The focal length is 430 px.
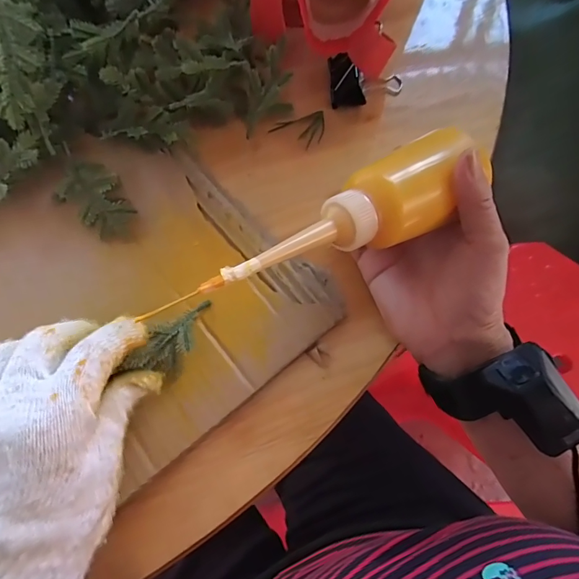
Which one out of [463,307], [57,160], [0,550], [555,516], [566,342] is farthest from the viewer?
[566,342]

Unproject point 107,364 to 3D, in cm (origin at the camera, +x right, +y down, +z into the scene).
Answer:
(-9.5, 3.9, 22.3)

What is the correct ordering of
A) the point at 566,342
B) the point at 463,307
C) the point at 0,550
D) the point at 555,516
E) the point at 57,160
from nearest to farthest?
the point at 0,550
the point at 463,307
the point at 555,516
the point at 57,160
the point at 566,342

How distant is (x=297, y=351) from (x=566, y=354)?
1.484 ft

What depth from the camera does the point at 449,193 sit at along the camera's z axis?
23.4 centimetres

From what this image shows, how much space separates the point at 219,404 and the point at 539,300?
50.6 centimetres

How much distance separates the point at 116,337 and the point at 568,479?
28.6 cm

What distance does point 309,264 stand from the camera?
311mm

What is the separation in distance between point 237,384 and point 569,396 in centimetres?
18.8

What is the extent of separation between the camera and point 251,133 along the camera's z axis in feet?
1.167

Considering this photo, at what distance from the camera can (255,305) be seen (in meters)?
0.297

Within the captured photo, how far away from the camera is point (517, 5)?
0.580 m

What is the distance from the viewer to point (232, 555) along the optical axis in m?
0.451

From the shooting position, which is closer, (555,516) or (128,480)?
(128,480)

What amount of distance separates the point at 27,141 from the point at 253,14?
19.3cm

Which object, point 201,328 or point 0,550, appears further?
point 201,328

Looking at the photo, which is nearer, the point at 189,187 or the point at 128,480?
the point at 128,480

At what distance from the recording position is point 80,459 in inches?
7.85

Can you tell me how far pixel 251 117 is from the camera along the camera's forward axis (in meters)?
0.350

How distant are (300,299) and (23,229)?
0.214 meters

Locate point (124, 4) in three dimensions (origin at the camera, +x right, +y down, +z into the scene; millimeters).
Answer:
(-138, -238, 357)

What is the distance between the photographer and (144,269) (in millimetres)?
313

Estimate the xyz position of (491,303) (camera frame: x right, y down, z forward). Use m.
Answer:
(0.116, 0.008, 0.247)
